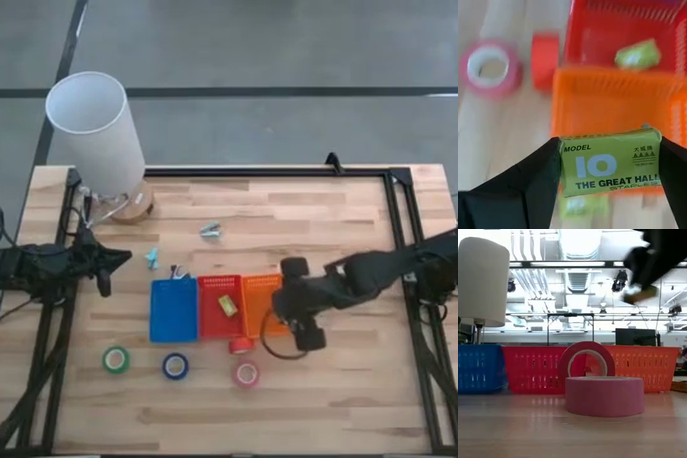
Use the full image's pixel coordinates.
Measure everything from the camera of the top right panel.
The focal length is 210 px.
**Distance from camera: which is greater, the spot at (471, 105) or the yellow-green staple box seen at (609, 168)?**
The spot at (471, 105).

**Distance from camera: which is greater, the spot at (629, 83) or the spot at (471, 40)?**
The spot at (471, 40).

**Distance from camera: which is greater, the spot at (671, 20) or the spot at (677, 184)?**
The spot at (671, 20).

